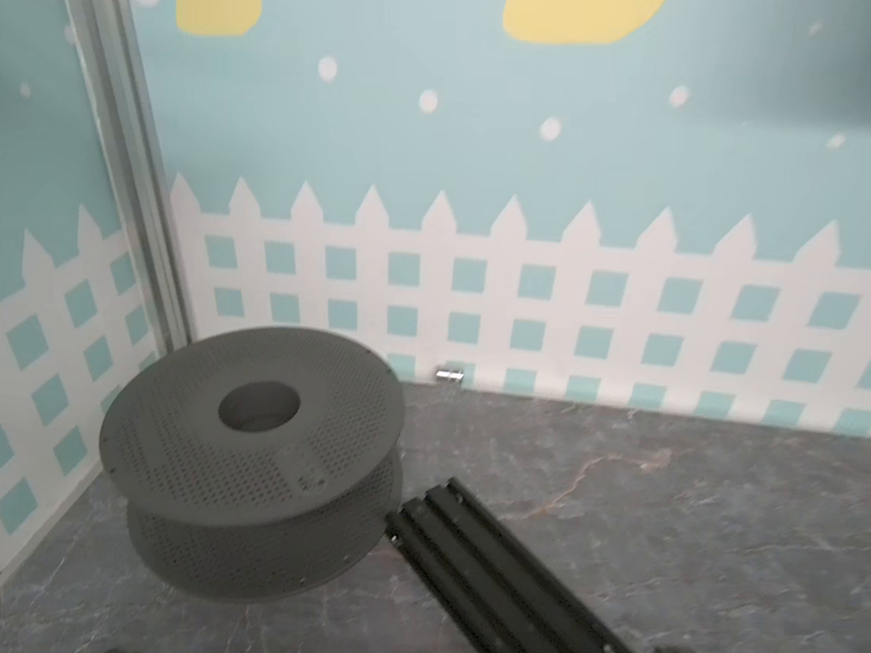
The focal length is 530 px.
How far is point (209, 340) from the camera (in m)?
0.42
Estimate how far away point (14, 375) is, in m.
0.38
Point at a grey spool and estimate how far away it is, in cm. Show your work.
Position in the image: (252, 458)
Opposite edges: (124, 497), (403, 426)
Size in the image = √((403 − 124)² + (497 − 426)²) = 288 px
True size ≈ 16.6 cm
Distance from the camera = focal length × true size / size in the image = 530 × 16.6 / 288 = 30.5 cm
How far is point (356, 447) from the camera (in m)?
0.33
